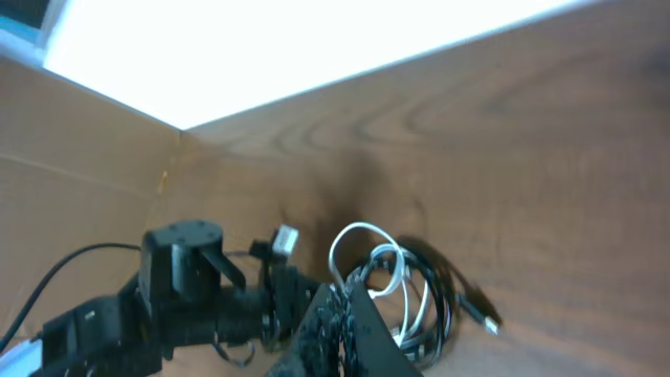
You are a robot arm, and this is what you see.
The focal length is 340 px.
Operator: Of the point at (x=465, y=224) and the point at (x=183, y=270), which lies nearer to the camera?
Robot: The point at (x=183, y=270).
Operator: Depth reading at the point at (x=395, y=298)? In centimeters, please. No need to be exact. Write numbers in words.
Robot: Thirty-eight centimetres.
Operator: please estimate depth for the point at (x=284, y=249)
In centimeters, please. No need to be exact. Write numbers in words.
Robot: Forty centimetres.
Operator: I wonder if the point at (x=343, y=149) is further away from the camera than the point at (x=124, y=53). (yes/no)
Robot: No.
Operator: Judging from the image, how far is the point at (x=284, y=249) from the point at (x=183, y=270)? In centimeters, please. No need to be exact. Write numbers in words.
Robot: Thirteen centimetres.
